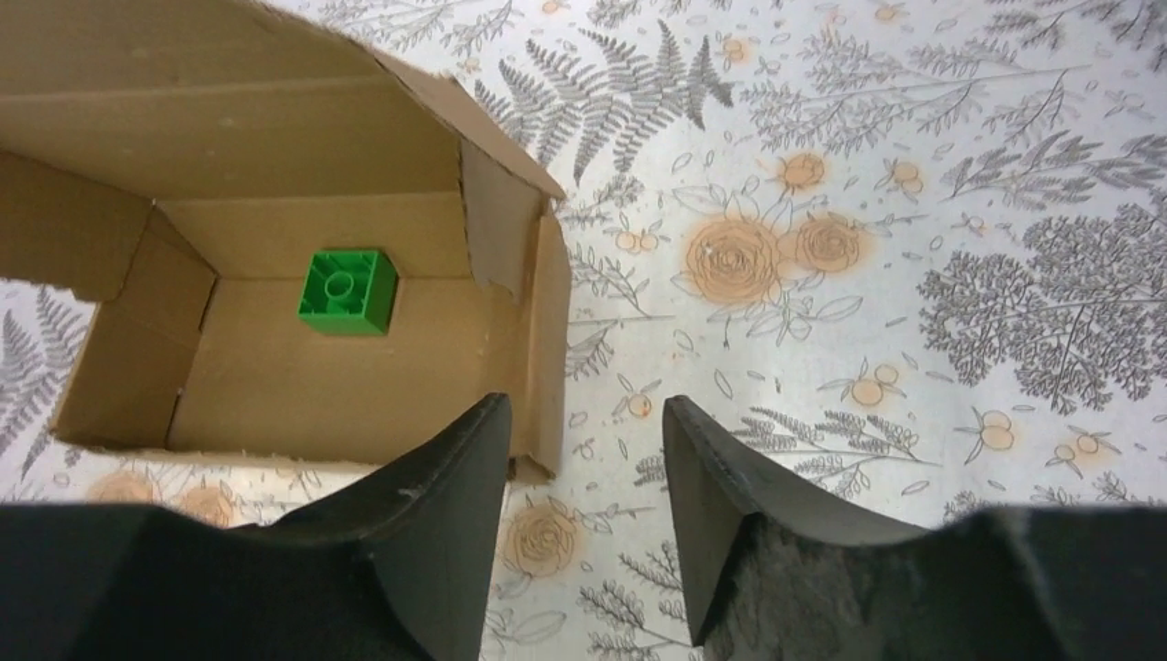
What width must the gripper clear to close on the green cube? (Unit: inches) Return JSON. Answer: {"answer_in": 1.5}
For this image, determine the depth of the green cube. (Unit: inches) Return JSON. Answer: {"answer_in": 10.2}
What's the depth to the box at pixel (225, 143)? (Unit: inches) Return JSON. Answer: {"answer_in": 7.1}
Estimate how far the box at pixel (225, 143) lies from the green cube at pixel (350, 282) in the physical scene. (Unit: inches) Return JSON. Answer: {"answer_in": 3.4}
